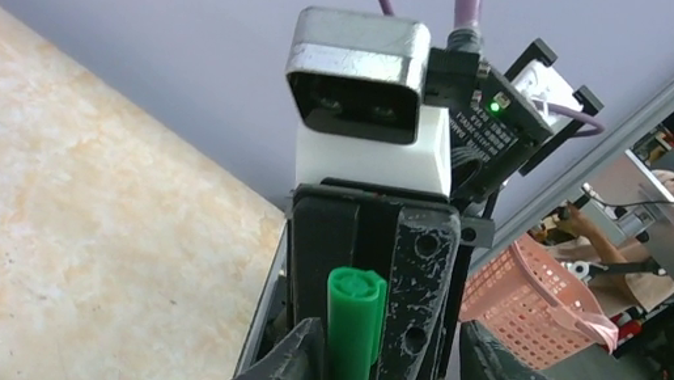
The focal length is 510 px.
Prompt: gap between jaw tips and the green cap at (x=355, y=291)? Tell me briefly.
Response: The gap between the jaw tips and the green cap at (x=355, y=291) is about 39 mm.

